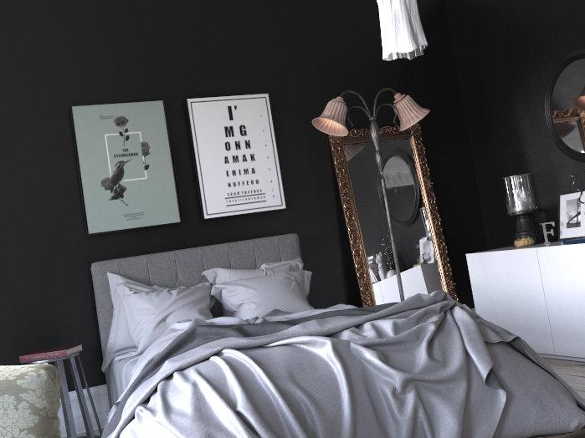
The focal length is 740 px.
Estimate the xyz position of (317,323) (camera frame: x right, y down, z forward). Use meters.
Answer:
(0.14, 0.59, 4.21)

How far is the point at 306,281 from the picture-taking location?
6134 millimetres

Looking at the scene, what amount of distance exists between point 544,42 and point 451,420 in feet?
12.9

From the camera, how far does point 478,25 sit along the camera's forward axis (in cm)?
713

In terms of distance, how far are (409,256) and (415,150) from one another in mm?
1040

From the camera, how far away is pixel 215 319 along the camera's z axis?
16.8ft

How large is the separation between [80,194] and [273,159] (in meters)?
1.70

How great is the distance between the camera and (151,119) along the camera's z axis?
622cm

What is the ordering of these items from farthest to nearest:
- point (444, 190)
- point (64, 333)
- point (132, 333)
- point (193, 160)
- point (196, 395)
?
1. point (444, 190)
2. point (193, 160)
3. point (64, 333)
4. point (132, 333)
5. point (196, 395)

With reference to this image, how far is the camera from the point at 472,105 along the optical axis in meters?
7.37

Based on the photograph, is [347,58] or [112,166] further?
[347,58]

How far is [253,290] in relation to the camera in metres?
5.73

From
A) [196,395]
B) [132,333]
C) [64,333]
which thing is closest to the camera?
[196,395]

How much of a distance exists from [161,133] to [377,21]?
2490 millimetres

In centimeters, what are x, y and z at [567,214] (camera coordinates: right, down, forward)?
(232, -4, 631)

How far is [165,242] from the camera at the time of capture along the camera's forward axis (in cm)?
621

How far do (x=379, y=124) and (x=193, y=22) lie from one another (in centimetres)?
200

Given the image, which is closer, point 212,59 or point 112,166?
point 112,166

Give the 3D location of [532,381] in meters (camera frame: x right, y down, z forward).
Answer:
(1.26, 0.85, 3.95)

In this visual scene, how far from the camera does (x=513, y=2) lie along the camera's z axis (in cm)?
665

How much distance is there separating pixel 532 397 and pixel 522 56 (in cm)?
372

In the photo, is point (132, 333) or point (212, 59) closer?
point (132, 333)

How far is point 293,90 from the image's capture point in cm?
680
